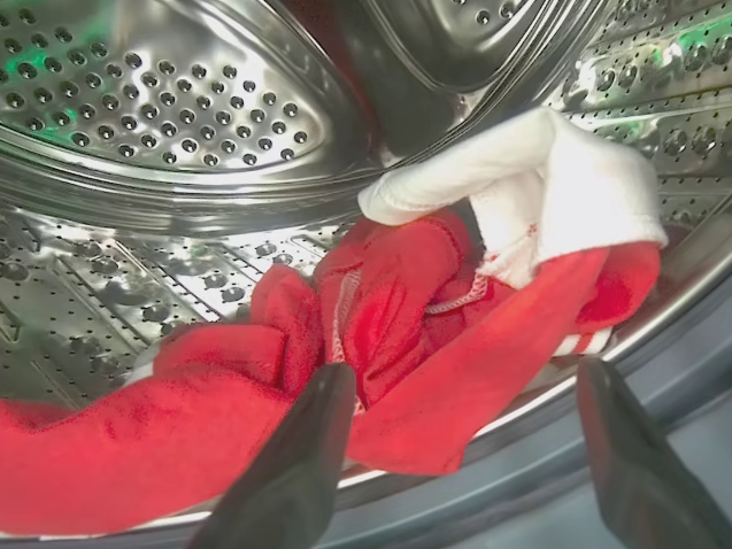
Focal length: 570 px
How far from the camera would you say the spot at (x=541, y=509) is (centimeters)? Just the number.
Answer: 17
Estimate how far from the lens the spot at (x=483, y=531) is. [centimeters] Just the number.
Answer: 18
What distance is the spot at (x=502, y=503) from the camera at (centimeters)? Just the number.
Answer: 18
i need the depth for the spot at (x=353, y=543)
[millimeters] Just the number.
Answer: 199
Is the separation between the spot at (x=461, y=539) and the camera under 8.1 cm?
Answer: no
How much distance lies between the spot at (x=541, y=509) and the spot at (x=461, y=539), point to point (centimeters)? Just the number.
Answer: 3
